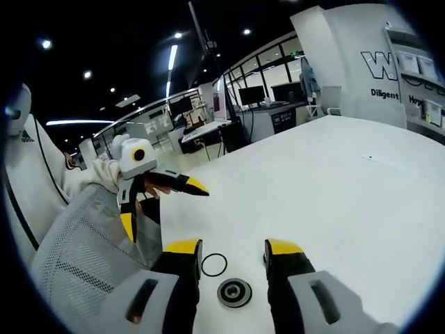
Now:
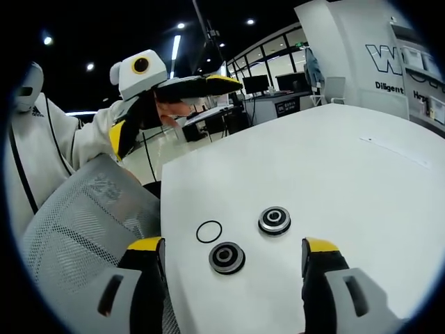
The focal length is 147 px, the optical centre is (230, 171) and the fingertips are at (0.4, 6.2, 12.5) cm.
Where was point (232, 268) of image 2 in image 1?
[240, 303]
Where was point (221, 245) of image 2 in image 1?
[228, 282]
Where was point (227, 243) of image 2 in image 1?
[234, 280]
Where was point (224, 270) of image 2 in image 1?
[233, 305]
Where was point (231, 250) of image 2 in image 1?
[239, 287]
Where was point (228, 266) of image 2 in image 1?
[236, 301]
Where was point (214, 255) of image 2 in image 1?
[222, 290]
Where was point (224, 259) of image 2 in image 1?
[232, 295]
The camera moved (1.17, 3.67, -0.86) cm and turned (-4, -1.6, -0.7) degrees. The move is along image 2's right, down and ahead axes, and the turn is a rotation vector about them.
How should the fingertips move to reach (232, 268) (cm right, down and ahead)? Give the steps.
Same point in image 1: (240, 303)
Lens distortion: too large to triangulate
Depth by eye ~ 13.6 cm
Right of the camera ~ 0.2 cm
Down from the camera ~ 10.6 cm
Offset = (right, down, depth) - fingertips = (0.2, 10.6, 13.6) - (0.4, 6.2, 12.5) = (-0.2, 4.4, 1.1) cm
If I closed now, would that point be between the fingertips? no
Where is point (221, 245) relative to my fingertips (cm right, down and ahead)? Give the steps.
Same point in image 1: (228, 282)
Lens distortion: too large to triangulate
Depth by eye ~ 16.4 cm
Right of the camera ~ -1.1 cm
Down from the camera ~ 9.1 cm
Offset = (right, down, depth) - fingertips = (-1.1, 9.1, 16.4) - (0.4, 6.2, 12.5) = (-1.5, 2.9, 3.9) cm
If I closed now, would that point be between the fingertips? no
